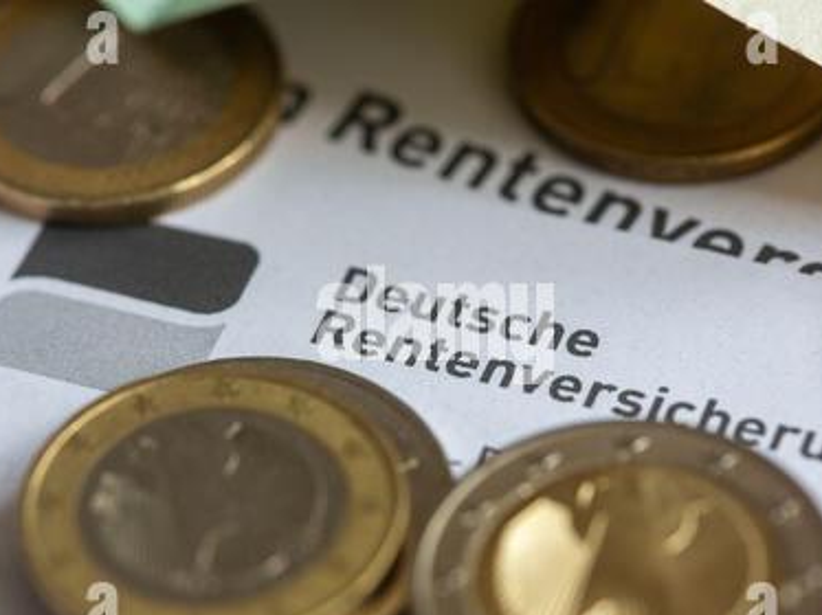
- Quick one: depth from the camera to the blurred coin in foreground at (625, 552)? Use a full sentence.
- From the lens, the blurred coin in foreground at (625, 552) is about 17.5 cm away.
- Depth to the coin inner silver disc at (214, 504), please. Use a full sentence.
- The picture puts the coin inner silver disc at (214, 504) at a depth of 17.8 cm.
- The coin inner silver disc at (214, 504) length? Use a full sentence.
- Along its longest axis, the coin inner silver disc at (214, 504) measures 1.6 cm.
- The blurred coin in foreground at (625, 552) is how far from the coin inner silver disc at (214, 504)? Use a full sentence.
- The coin inner silver disc at (214, 504) and the blurred coin in foreground at (625, 552) are 2.5 cm apart.
